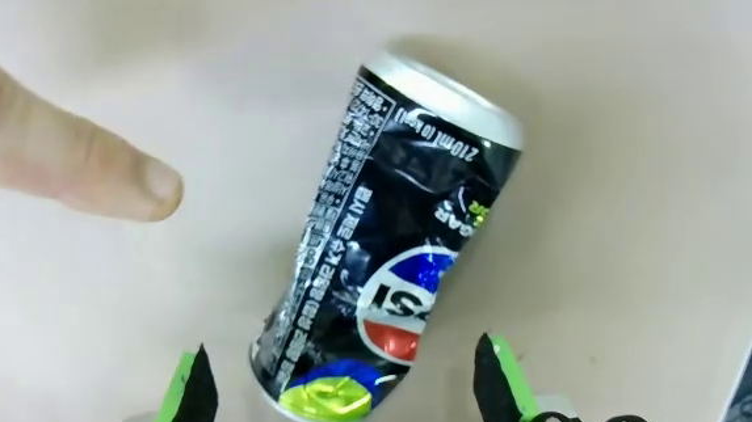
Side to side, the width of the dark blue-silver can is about four centimetres.
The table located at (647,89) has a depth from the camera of fourteen centimetres.
